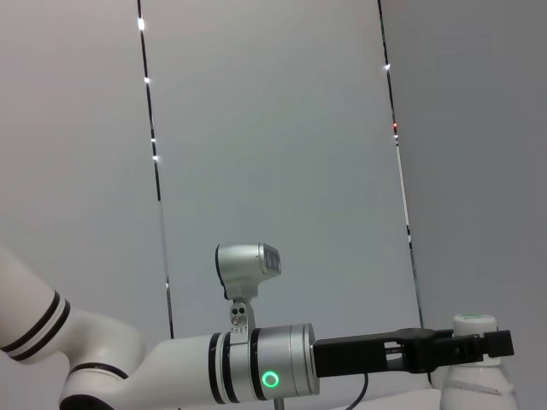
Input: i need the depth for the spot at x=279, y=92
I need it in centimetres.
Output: Looks like 83.3 centimetres.
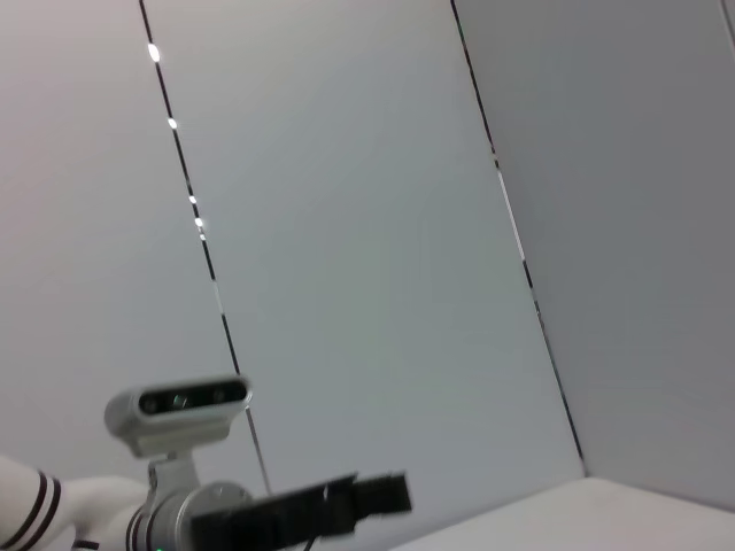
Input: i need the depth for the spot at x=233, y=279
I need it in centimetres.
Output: Looks like 85.1 centimetres.
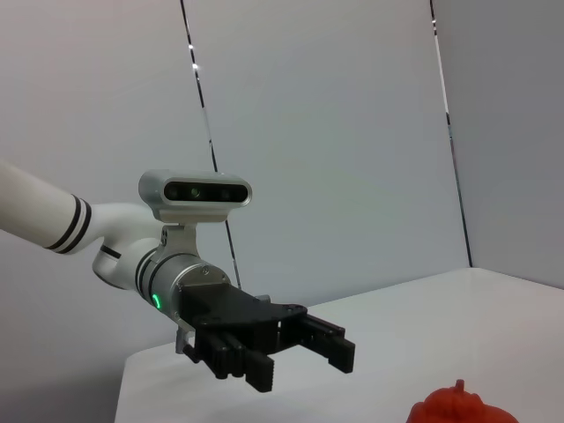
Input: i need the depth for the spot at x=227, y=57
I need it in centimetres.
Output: Looks like 83.5 centimetres.
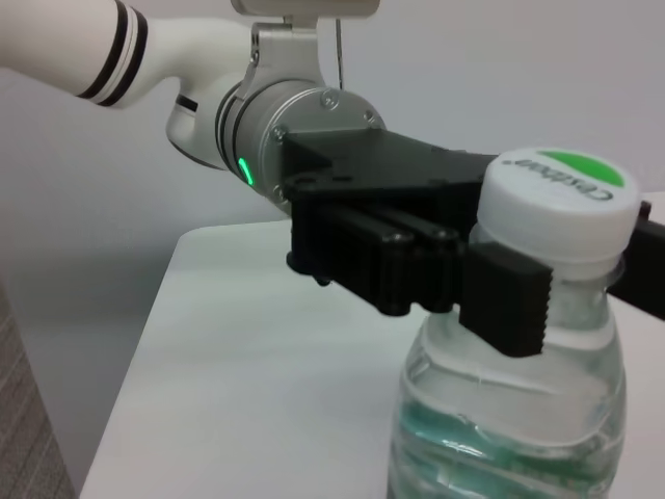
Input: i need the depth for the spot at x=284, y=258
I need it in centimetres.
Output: Looks like 62.5 centimetres.
